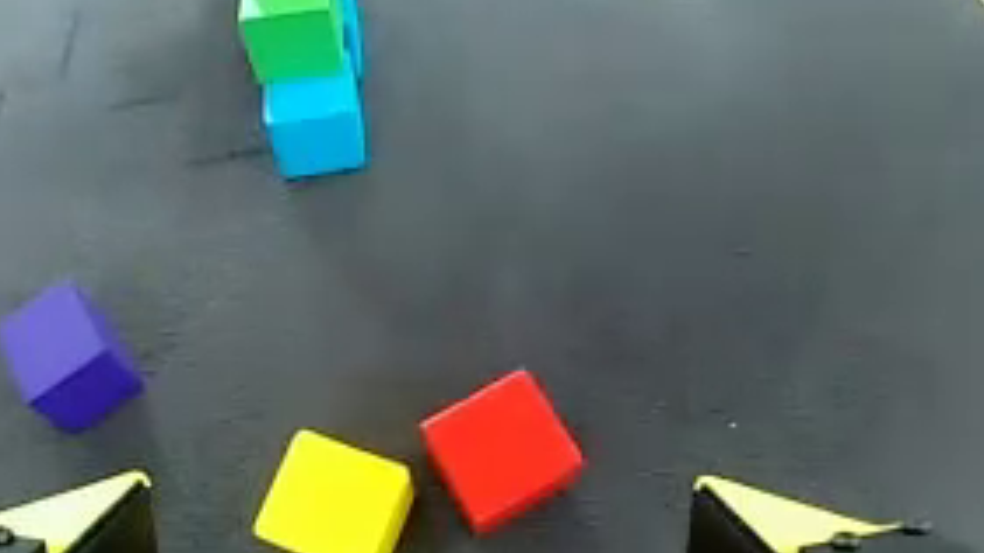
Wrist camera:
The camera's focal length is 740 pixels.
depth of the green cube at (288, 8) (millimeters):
220
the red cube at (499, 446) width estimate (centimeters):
3.2
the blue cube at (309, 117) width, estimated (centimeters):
3.2
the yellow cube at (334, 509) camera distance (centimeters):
17.1
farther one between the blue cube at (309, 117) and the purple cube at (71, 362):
blue cube
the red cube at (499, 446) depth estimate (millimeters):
178
